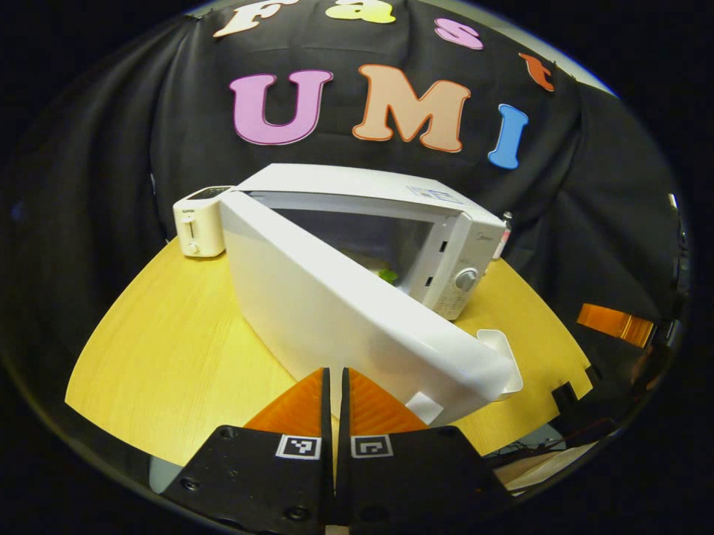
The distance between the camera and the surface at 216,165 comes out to 25.0 inches.
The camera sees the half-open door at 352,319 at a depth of 5.7 inches.
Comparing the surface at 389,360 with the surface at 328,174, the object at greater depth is the surface at 328,174.
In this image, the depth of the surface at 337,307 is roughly 6.0 inches.
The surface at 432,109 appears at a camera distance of 22.0 inches.
